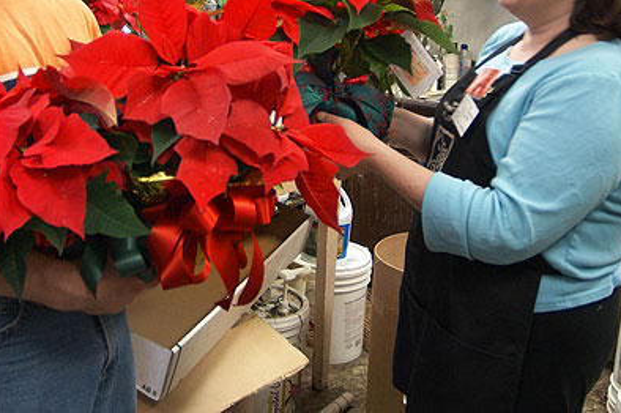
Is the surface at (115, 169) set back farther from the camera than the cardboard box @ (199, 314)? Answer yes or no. no
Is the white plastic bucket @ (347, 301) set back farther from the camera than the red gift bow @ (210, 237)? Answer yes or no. yes
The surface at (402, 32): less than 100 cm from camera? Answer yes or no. no
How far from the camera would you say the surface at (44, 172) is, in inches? about 66.9 in
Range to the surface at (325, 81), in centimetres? about 211.6 cm
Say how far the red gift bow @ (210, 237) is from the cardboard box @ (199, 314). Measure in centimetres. about 52.6 cm
